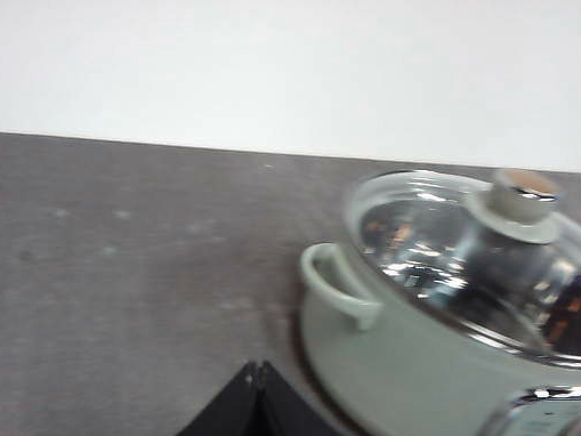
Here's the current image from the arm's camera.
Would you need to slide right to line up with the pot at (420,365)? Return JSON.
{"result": true}
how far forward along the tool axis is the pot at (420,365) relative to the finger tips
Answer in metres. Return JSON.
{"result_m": 0.177}
